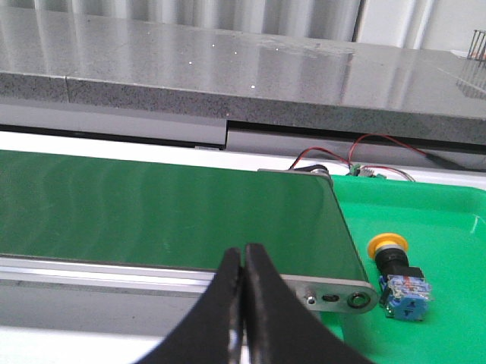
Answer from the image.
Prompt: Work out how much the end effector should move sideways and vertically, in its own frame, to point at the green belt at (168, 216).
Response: 6 cm to the left, 7 cm down

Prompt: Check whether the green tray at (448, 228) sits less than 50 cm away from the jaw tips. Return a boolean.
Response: true

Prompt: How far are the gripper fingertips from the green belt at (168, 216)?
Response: roughly 21 cm

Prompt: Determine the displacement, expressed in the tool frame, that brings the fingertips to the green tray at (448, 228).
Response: 23 cm to the right, 14 cm down, 28 cm forward

